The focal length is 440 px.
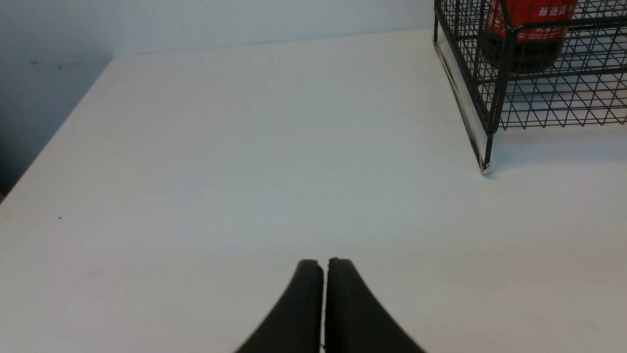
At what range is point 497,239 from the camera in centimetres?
30.0

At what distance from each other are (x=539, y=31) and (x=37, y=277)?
40.6 cm

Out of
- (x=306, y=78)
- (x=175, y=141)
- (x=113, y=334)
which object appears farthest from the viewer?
(x=306, y=78)

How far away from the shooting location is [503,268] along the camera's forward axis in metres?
0.283

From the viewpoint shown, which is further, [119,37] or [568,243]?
[119,37]

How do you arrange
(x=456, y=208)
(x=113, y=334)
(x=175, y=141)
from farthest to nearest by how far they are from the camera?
(x=175, y=141)
(x=456, y=208)
(x=113, y=334)

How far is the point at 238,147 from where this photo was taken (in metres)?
0.395

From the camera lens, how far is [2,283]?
303 mm

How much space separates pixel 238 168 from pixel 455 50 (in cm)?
22.9

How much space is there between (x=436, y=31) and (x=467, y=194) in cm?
25.8

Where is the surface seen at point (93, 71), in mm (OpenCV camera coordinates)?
(-279, -139, 559)

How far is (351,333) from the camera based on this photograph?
8.0 centimetres

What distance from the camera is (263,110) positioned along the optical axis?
1.429 feet

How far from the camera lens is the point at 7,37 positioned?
0.525 meters

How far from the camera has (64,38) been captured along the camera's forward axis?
1.723 ft

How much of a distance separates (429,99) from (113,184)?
0.971ft

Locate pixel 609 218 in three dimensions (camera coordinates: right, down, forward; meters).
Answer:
(0.203, 0.025, 0.306)

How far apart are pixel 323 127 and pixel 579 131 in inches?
8.60

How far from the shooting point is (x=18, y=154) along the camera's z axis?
64.9 cm

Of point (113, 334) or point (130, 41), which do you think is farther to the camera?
point (130, 41)

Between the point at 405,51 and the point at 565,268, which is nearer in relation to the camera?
the point at 565,268

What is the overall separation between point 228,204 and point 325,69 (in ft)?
0.705

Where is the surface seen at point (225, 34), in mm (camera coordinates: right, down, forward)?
(-109, -178, 535)
